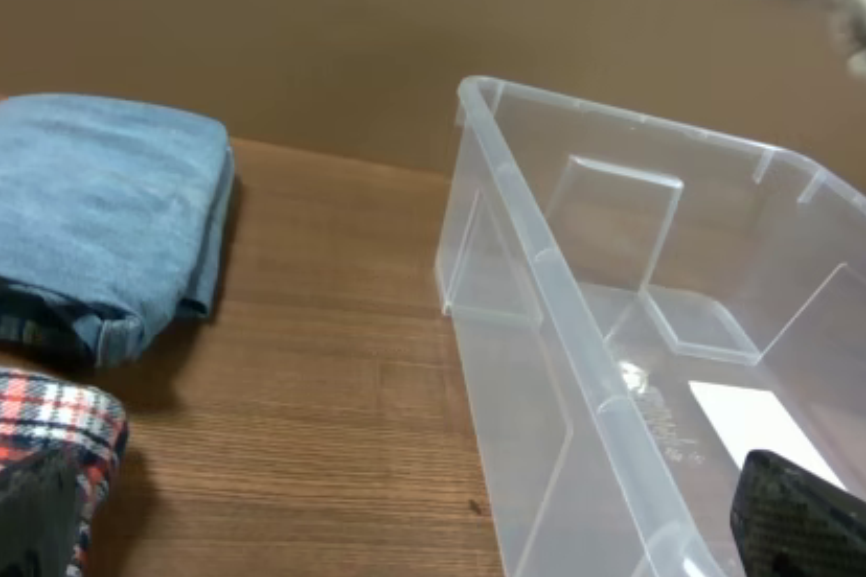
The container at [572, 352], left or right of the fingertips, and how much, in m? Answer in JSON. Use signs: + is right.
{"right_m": 0.053}
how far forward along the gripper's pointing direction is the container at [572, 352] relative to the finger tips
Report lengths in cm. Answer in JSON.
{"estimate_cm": 11.4}
